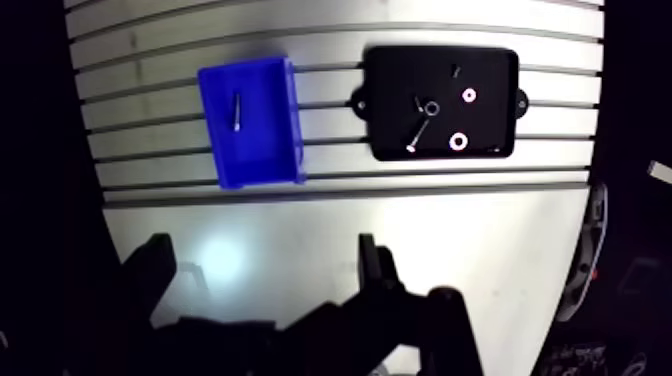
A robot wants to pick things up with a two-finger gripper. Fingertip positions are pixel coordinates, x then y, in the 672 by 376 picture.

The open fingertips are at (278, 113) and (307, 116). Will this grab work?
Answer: Yes

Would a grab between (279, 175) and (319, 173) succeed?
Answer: No

